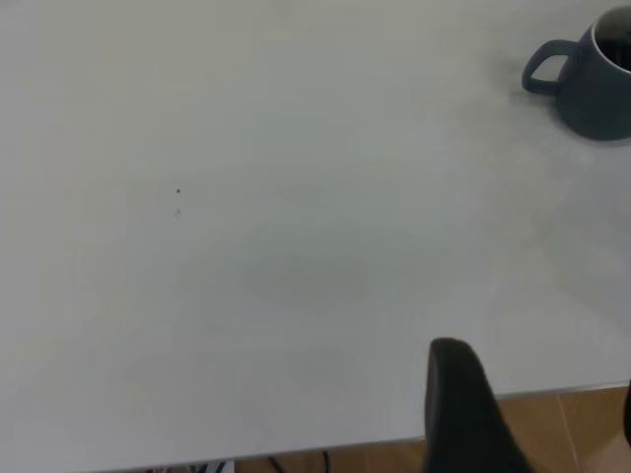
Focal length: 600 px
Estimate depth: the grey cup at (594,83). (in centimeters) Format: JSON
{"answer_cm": 49.3}

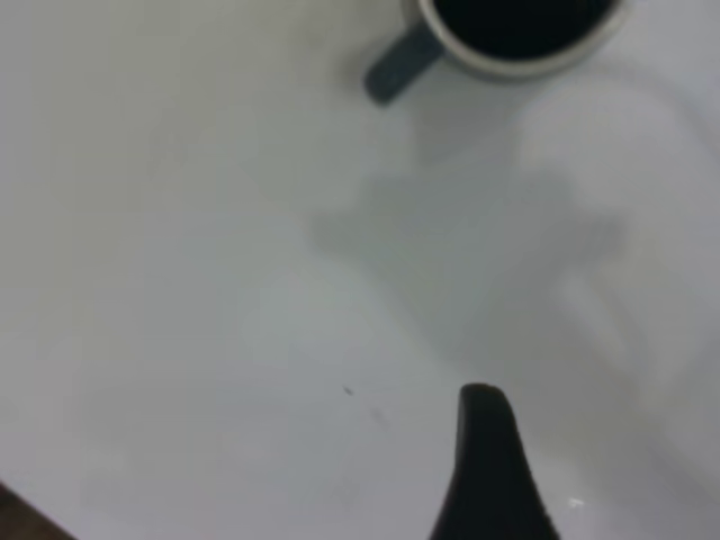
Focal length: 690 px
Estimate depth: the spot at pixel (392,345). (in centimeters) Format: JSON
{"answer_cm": 39.4}

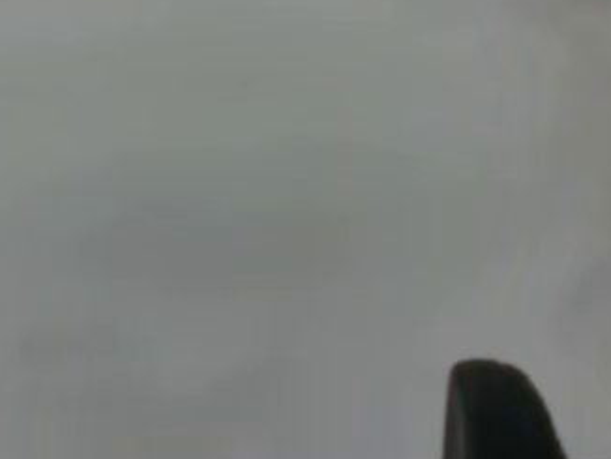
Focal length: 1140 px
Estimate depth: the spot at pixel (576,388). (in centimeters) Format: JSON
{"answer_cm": 48.0}

